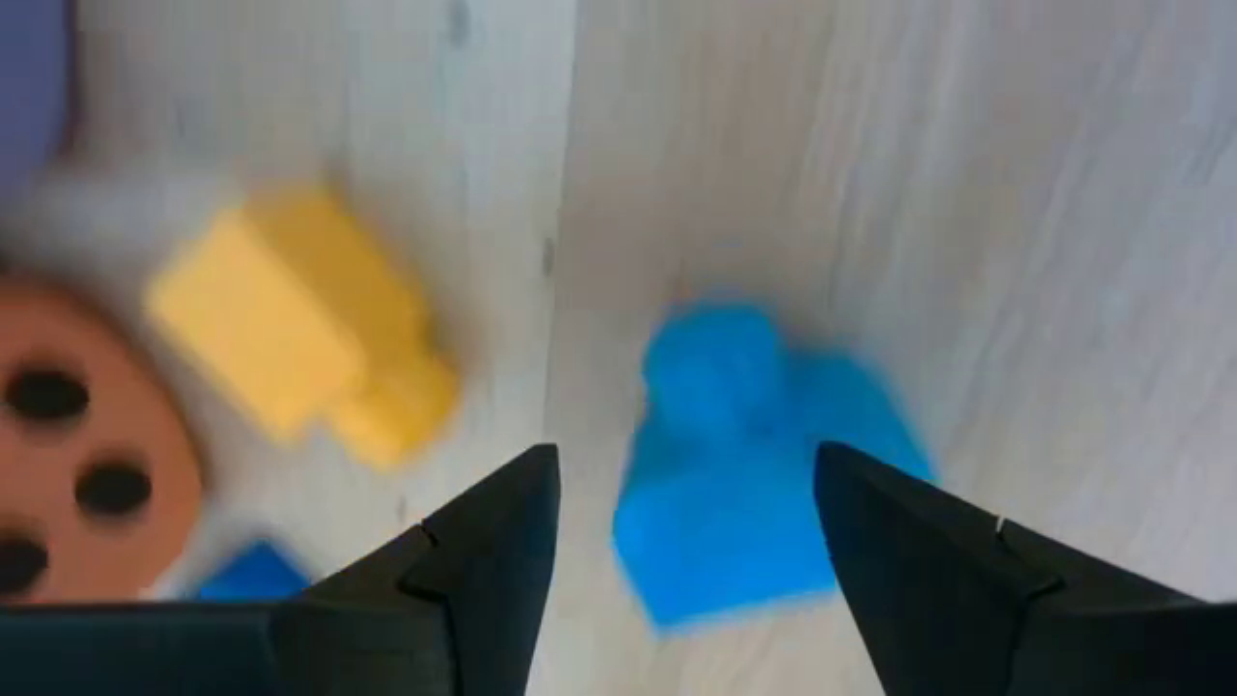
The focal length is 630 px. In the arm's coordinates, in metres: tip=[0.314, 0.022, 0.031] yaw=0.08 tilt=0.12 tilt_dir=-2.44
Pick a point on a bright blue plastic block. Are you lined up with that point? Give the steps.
Bright blue plastic block: at (745, 464)
Going straight down, the gripper lands at: (681, 463)
Gap right in the image ≈ 0.011 m
Gap up in the image ≈ 0.000 m
Image right, in the arm's axes = (cos(yaw), sin(yaw)) = (cos(0.08), sin(0.08)) = (0.997, 0.080)
Image up, in the arm's axes = (-sin(yaw), cos(yaw)) = (-0.080, 0.997)
Move = gap right × image right + gap up × image up = 0.011 × (0.997, 0.080) + 0.000 × (-0.080, 0.997) = (0.011, 0.001) m
Target = tip + move = (0.314, 0.022) + (0.011, 0.001) = (0.325, 0.023) m
Length of the move = √(0.011² + 0.001²) = 0.011 m
Lined up (within 0.02 m)? 0.011 < 0.02, so yes
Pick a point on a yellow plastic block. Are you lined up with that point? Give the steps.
Yellow plastic block: at (308, 331)
Going straight down, the gripper lands at: (681, 463)
Gap right in the image ≈ -0.076 m
Gap up in the image ≈ 0.015 m
Image right, in the arm's axes = (cos(yaw), sin(yaw)) = (cos(0.08), sin(0.08)) = (0.997, 0.080)
Image up, in the arm's axes = (-sin(yaw), cos(yaw)) = (-0.080, 0.997)
Move = gap right × image right + gap up × image up = -0.076 × (0.997, 0.080) + 0.015 × (-0.080, 0.997) = (-0.077, 0.009) m
Target = tip + move = (0.314, 0.022) + (-0.077, 0.009) = (0.237, 0.031) m
Length of the move = √((-0.077)² + 0.009²) = 0.078 m
Lined up (within 0.02 m)? 0.078 ≥ 0.02, so no
